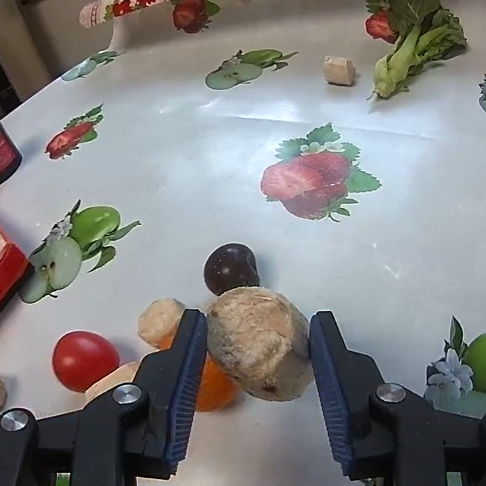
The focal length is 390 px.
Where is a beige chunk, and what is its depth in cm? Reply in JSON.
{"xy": [257, 334], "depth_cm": 11.6}
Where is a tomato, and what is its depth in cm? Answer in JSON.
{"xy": [84, 357], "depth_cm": 15.7}
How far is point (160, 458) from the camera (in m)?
0.065
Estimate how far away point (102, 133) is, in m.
0.352
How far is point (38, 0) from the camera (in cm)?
153.1
